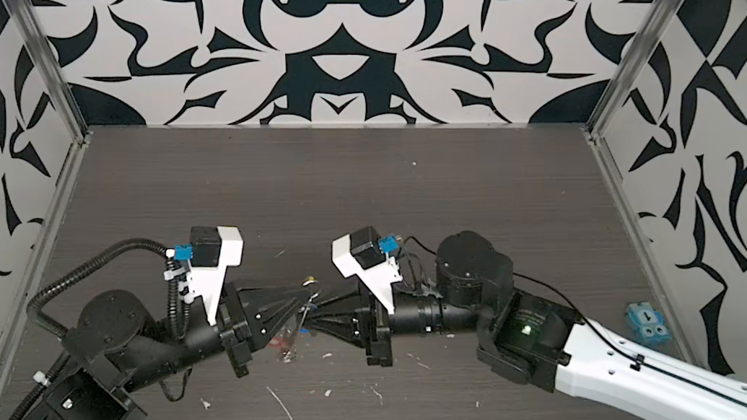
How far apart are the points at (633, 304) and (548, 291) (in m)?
0.488
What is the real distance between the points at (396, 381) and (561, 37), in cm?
74.5
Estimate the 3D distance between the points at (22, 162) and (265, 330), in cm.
74.6
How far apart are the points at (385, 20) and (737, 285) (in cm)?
74.8
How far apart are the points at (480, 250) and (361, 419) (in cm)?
44.3
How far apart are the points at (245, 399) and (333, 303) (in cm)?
36.8
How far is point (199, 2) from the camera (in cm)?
103.7
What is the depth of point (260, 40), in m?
1.112
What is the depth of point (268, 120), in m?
1.258
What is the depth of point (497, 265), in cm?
51.3
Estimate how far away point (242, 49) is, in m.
1.128
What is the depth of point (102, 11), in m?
1.045
